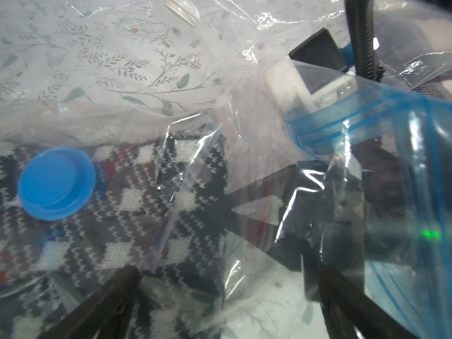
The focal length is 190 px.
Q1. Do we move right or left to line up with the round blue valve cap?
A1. left

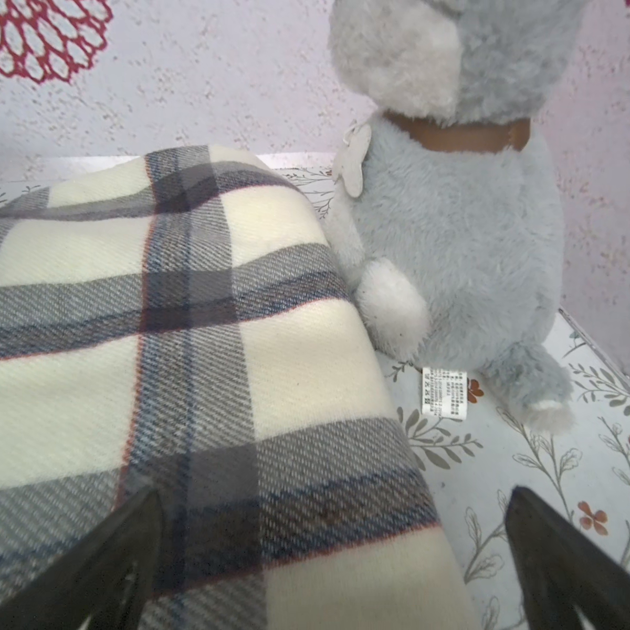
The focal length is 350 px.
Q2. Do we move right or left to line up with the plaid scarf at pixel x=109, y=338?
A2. left

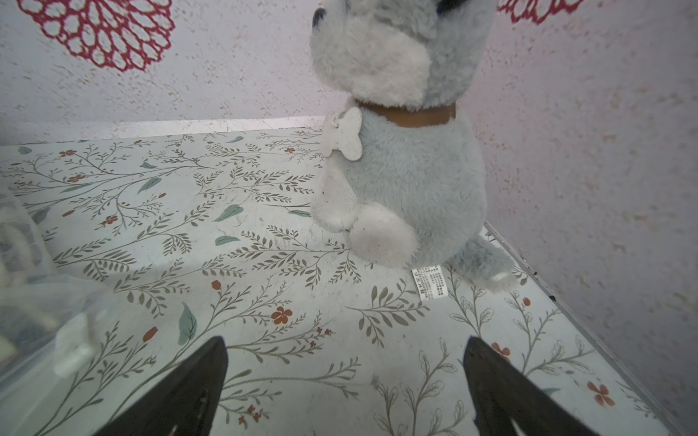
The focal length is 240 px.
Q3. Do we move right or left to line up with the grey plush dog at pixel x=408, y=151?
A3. right

